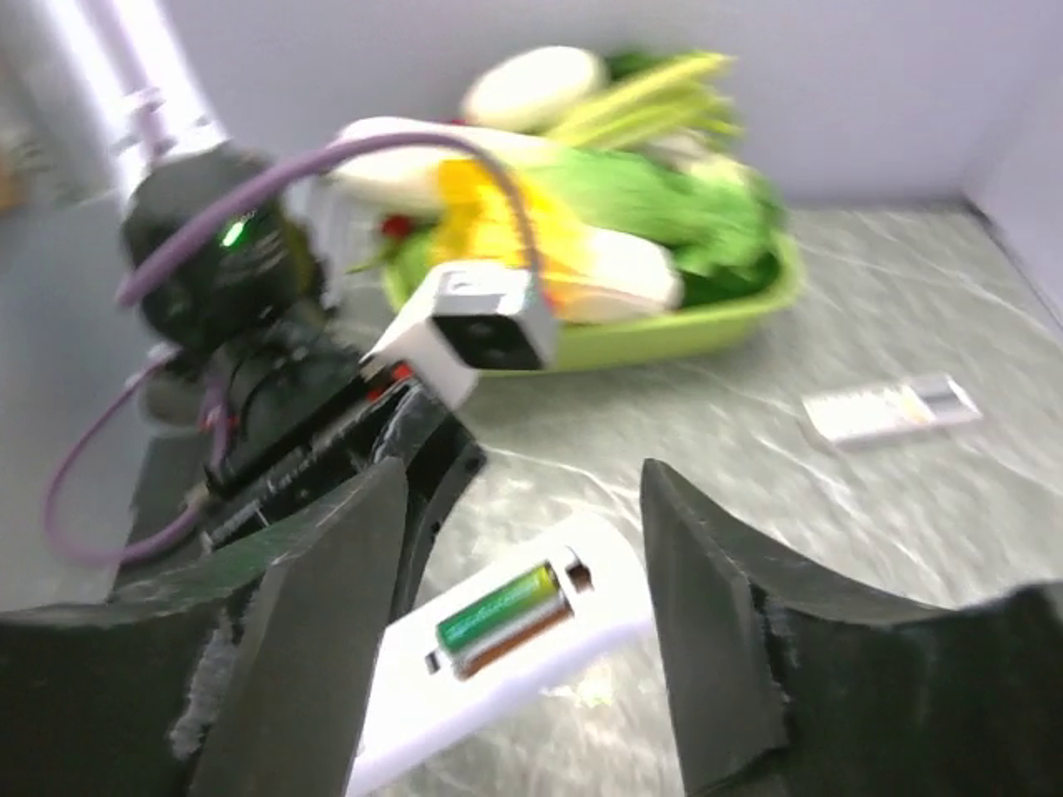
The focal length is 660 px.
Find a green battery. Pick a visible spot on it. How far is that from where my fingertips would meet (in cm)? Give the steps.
Where the fingertips would meet: at (520, 476), depth ≈ 14.9 cm
Green battery: at (529, 590), depth ≈ 21.5 cm
Forward = object depth − fingertip depth = 21.5 − 14.9 = 6.6 cm
Right of the fingertips ≈ 0.0 cm
Down from the fingertips ≈ 4.6 cm
Straight-line distance = √(forward² + right² + down²) = √(6.6² + 0.0² + 4.6²) = 8.0 cm
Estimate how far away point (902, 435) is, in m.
0.564
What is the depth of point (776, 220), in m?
0.542
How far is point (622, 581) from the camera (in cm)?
21.1
